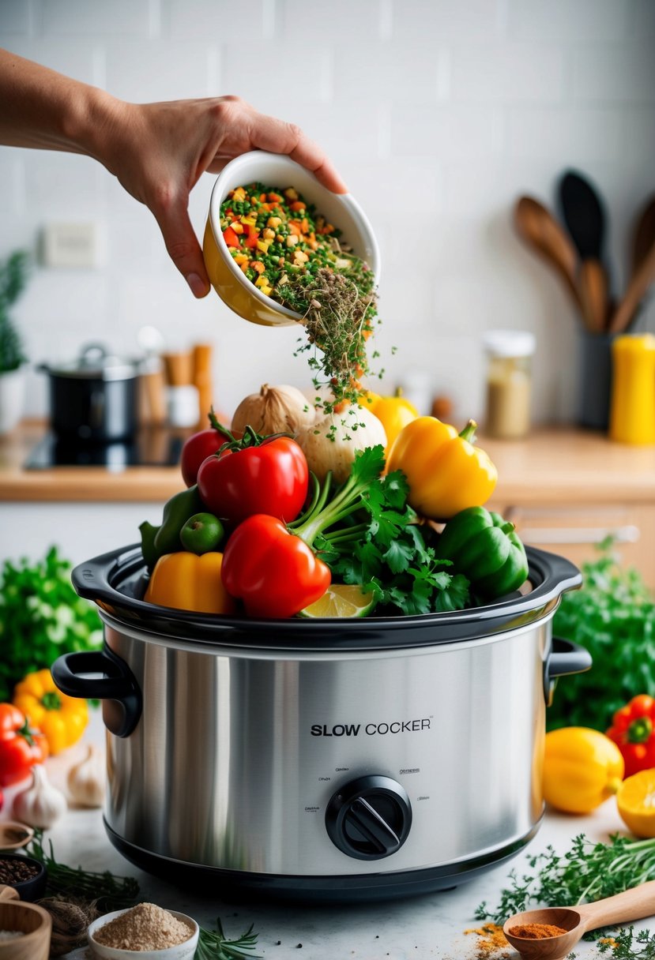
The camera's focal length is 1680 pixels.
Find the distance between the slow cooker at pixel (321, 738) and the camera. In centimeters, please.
100.8 centimeters
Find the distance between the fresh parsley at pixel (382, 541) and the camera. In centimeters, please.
107.2 centimeters
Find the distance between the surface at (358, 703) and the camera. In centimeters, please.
100.4 centimeters
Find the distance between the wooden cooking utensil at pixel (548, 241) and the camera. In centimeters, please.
245.6 centimeters
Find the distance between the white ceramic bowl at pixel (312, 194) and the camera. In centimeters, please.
126.7 centimeters
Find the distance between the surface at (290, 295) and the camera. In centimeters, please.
115.4 centimeters
